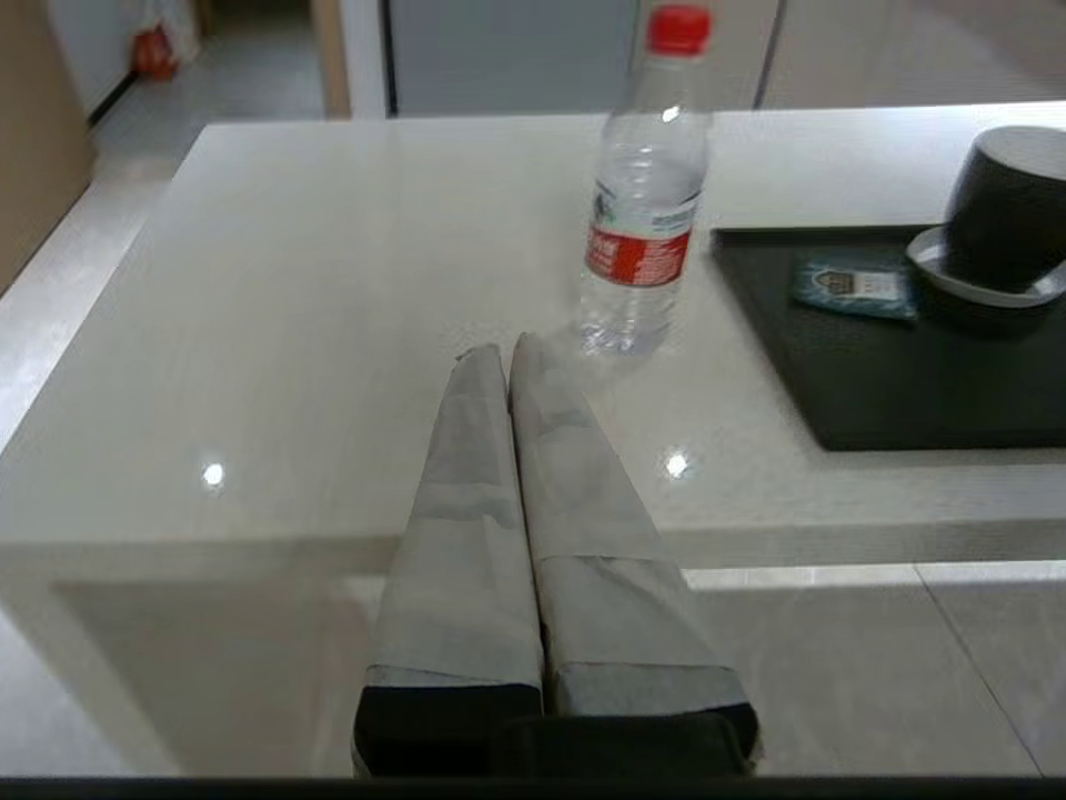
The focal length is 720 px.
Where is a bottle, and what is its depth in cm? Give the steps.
Pixel: (645, 212)
Endpoints: (596, 178), (699, 196)
Apparent span = √((699 - 596)² + (196 - 178)²) = 105 px
True span ≈ 6.1 cm
Depth = focal length × true span / apparent span = 720 × 6.1 / 105 = 41.8 cm
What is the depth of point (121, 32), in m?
3.639
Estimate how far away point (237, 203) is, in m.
0.672
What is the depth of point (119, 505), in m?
0.394
